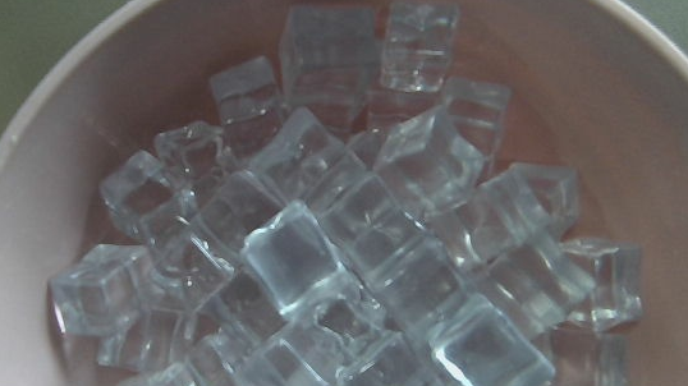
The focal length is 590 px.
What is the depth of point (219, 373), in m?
0.18
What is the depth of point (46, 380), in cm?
17.3
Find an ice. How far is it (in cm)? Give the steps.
Pixel: (417, 47)
Opposite edges: (411, 90), (425, 3)
Span in the image = √((425 − 411)² + (90 − 3)²) = 88 px
Physical span ≈ 2.4 cm
Distance = focal length × physical span / span in the image = 590 × 2.4 / 88 = 16.1 cm
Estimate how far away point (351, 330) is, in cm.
17.2
